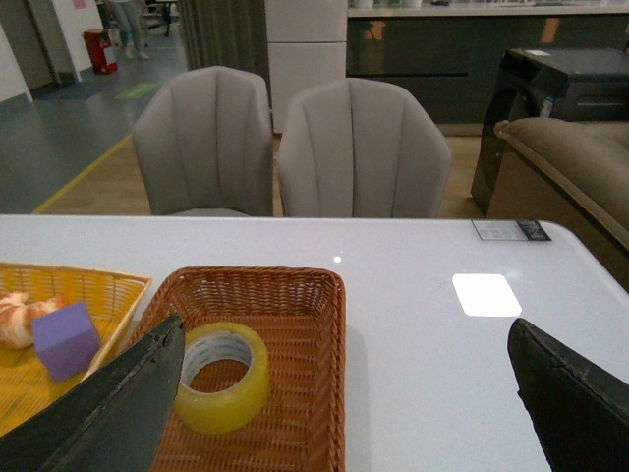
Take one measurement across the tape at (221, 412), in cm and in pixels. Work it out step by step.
True size: about 11.6 cm
Edge pixels: (215, 433), (236, 323)
Size in pixels = sqrt((236 - 215)^2 + (433 - 323)^2) = 112 px
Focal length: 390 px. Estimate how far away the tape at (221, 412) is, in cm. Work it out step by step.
Distance from the camera = focal length * true size / size in pixels = 390 * 11.6 / 112 = 40.4 cm
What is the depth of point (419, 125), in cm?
101.1
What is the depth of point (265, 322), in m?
0.535
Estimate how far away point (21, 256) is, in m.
0.689
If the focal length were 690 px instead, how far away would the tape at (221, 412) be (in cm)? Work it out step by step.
Distance from the camera = focal length * true size / size in pixels = 690 * 11.6 / 112 = 71.5 cm
